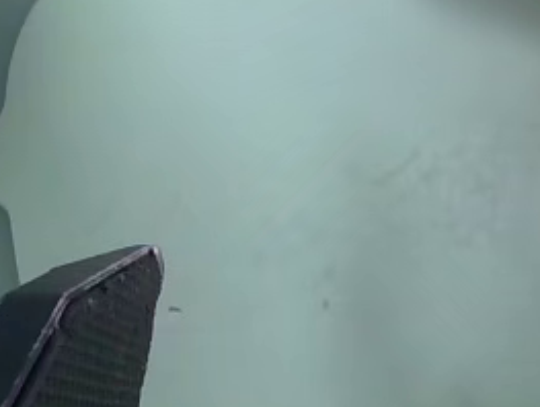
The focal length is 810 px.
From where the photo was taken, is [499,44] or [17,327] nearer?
[17,327]

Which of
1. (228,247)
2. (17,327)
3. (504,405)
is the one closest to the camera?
(17,327)

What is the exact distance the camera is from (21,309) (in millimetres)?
77

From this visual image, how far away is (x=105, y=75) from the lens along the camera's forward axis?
0.25m

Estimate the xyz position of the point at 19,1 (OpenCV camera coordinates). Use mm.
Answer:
(-85, -69, 289)

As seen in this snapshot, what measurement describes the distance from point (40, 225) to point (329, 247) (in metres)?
0.08

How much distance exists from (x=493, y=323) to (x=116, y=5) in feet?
0.55

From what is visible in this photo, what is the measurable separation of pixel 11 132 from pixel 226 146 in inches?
2.60

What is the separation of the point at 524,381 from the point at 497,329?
0.01m

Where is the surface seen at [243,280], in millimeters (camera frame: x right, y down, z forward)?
(-6, 18, 194)

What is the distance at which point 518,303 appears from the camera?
6.87 inches

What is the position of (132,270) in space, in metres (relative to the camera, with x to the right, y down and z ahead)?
(-0.015, 0.008, 0.093)

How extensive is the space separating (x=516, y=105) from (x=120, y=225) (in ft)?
0.35

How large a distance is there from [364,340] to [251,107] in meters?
0.08

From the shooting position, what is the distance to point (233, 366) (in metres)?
0.18

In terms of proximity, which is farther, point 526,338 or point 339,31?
point 339,31

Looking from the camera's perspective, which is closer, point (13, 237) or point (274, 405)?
point (274, 405)

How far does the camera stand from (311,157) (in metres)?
0.21

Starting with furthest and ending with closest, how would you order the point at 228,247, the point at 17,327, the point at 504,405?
the point at 228,247 → the point at 504,405 → the point at 17,327

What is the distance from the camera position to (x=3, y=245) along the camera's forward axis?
0.22 m

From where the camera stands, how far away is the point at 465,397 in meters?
0.16

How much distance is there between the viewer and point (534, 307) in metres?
0.17

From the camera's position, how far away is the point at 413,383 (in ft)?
0.55
